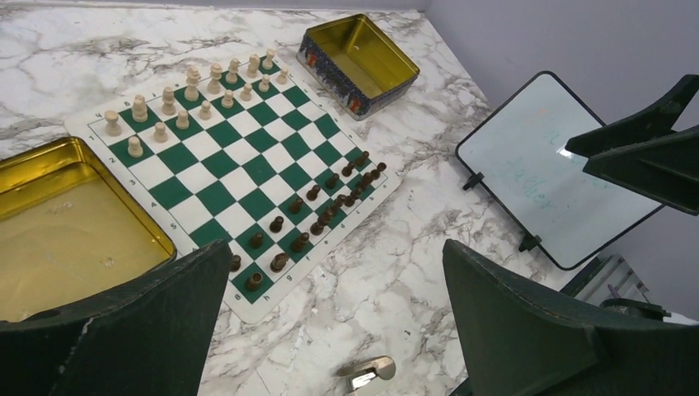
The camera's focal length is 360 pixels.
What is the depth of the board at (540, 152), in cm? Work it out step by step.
Actual size ≈ 29.2 cm
Edge pixels: (500, 107), (616, 237)
Size in the image = √((616 − 500)² + (237 − 107)²) = 174 px
Depth = focal length × actual size ÷ size in the image = 360 × 29.2 ÷ 174 = 60.4 cm
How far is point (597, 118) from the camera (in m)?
0.586
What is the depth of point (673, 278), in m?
0.696
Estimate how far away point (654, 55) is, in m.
0.622
